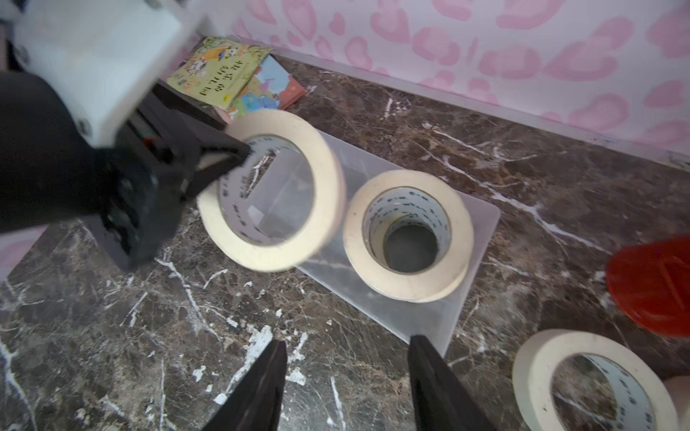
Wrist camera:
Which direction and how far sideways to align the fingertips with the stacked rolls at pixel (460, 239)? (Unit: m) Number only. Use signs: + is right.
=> 0.103
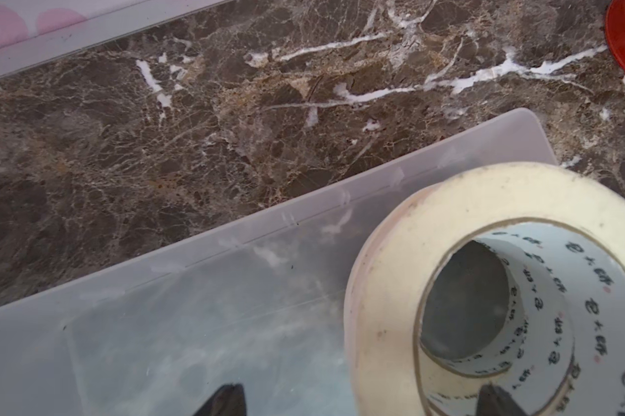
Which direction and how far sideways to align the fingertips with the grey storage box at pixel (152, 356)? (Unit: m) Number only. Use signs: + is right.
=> -0.119
